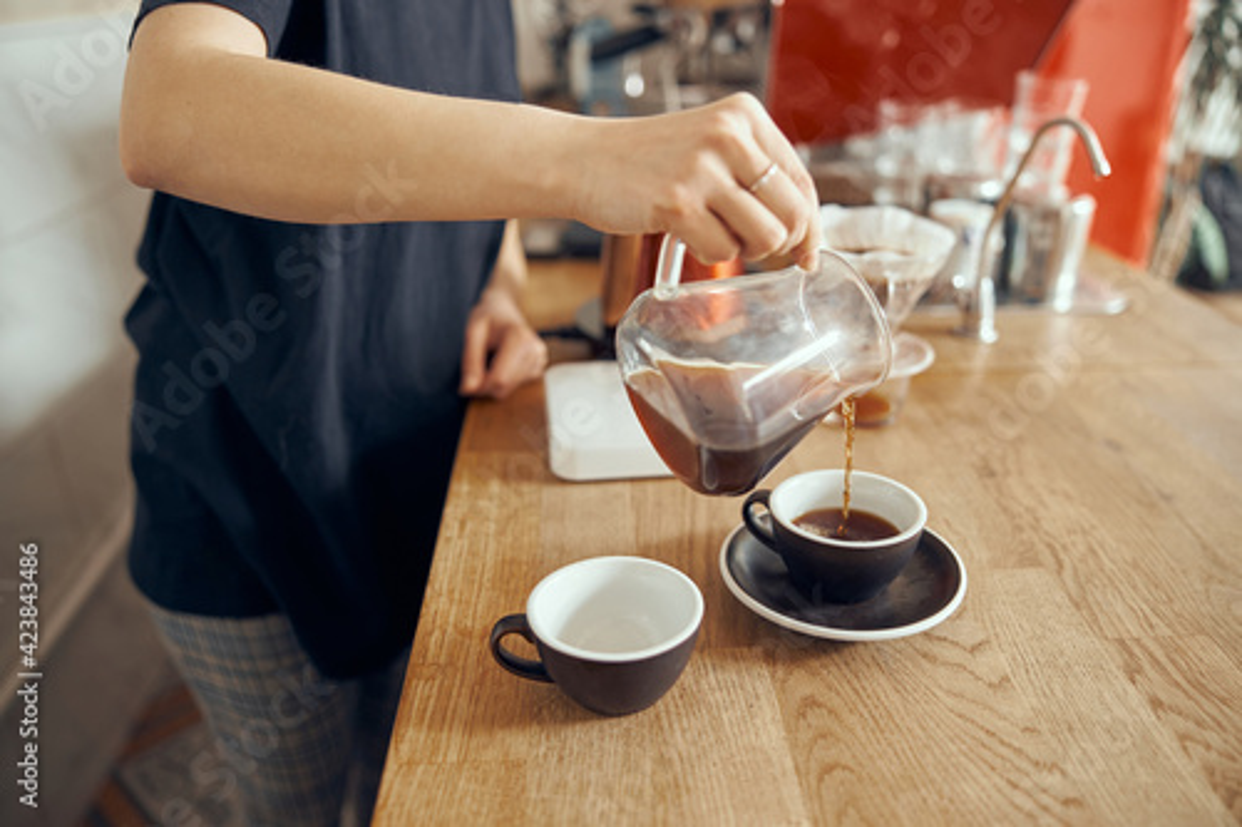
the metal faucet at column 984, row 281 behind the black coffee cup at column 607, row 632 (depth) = 44.0 centimeters
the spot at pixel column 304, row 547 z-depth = 97.1 centimeters
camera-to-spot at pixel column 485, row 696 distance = 67.1 centimeters
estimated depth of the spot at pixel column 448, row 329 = 103.3 centimeters
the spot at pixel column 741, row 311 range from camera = 67.6 centimeters
